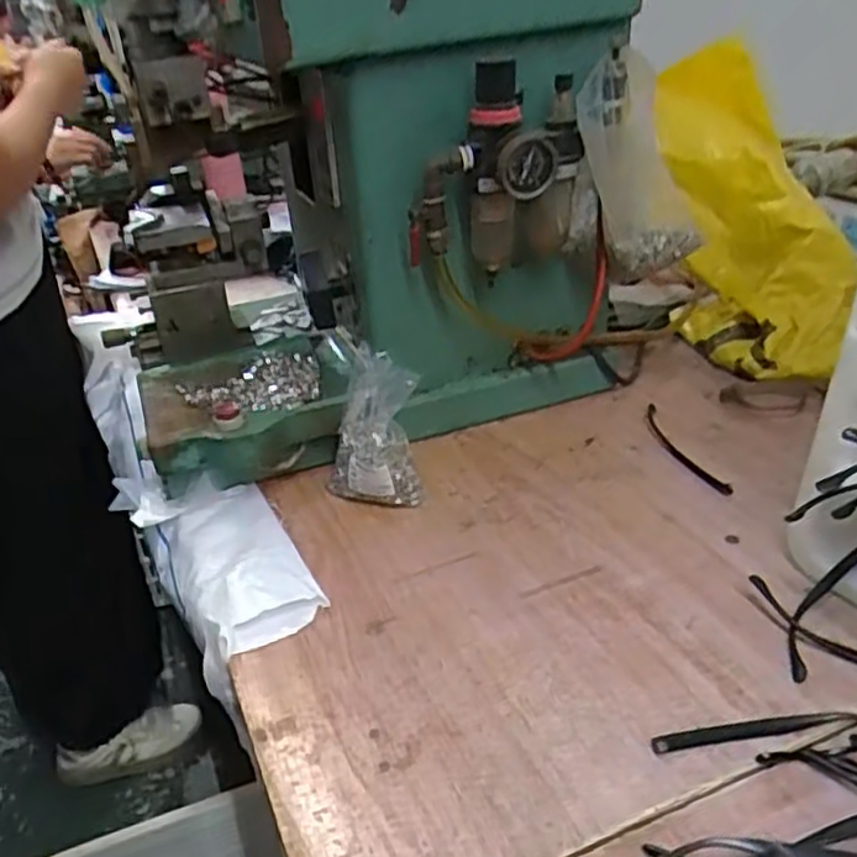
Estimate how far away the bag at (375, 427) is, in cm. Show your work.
Endpoints: (384, 352), (358, 502)
Real size ≈ 12.0 cm
Apparent size = √((384 - 358)² + (502 - 352)²) = 152 px
Focal length ≈ 780 px
Depth = focal length × real size / apparent size = 780 × 12.0 / 152 = 61.6 cm
